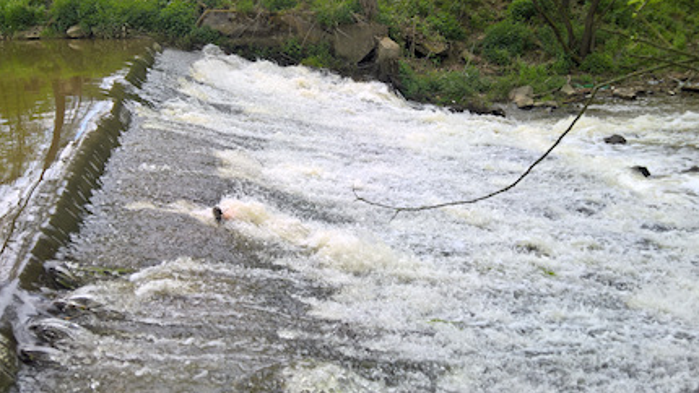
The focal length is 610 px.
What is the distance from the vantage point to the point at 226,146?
25.1 feet

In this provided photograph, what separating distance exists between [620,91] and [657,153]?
5436 millimetres

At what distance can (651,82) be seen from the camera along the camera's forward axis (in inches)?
568

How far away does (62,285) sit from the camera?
405 cm

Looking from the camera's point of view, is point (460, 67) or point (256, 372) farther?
point (460, 67)

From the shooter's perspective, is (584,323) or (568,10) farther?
(568,10)

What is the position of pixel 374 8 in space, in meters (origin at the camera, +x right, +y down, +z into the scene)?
(0.62, -4.55, 14.67)

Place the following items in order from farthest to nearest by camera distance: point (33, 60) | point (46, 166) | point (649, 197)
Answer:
point (33, 60) > point (649, 197) > point (46, 166)

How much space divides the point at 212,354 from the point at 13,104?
259 inches

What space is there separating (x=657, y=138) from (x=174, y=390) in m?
9.02

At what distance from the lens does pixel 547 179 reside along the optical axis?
734 centimetres

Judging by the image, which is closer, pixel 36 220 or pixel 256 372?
pixel 256 372

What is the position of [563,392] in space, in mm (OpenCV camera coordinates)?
(1216, 1113, 3400)

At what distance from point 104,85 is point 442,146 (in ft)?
17.1

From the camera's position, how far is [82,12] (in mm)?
17774

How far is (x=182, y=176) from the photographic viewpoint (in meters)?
6.29

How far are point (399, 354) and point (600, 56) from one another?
46.3ft

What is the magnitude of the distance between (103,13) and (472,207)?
49.2 feet

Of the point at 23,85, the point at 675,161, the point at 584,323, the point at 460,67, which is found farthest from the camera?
the point at 460,67

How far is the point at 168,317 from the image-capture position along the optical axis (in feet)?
12.7

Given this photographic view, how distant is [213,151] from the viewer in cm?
729

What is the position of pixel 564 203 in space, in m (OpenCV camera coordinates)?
(2.34, 0.08, 6.46)

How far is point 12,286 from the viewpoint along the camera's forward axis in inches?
147
